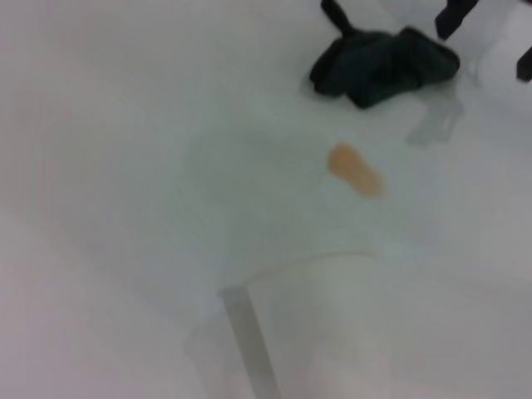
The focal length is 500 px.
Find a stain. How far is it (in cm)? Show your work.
Location: (355, 169)
Edge pixels: (330, 151), (383, 189)
Size in pixels = sqrt((383 - 330)^2 + (189 - 151)^2) = 65 px
Real size: about 4.8 cm
Depth = focal length * real size / size in pixels = 500 * 4.8 / 65 = 36.9 cm
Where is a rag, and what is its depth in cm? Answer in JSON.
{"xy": [383, 66], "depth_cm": 40.3}
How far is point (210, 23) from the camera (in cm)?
42.2
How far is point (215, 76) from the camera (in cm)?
39.2
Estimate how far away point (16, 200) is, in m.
0.30
